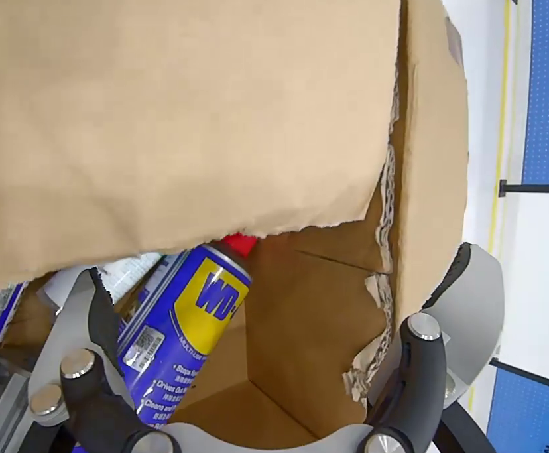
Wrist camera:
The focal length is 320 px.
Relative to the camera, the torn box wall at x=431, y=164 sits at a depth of 0.6 ft.
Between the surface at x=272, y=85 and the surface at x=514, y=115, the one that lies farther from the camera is the surface at x=514, y=115.
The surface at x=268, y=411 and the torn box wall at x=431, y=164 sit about 0.8 ft from each other.
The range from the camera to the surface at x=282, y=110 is 0.4 ft.
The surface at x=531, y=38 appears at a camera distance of 7.1 ft.
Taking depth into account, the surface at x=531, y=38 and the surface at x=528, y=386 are 8.6 ft apart.
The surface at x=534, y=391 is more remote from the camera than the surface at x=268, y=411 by 6.6 ft.
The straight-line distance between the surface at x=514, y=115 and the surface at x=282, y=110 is 9.6 ft.
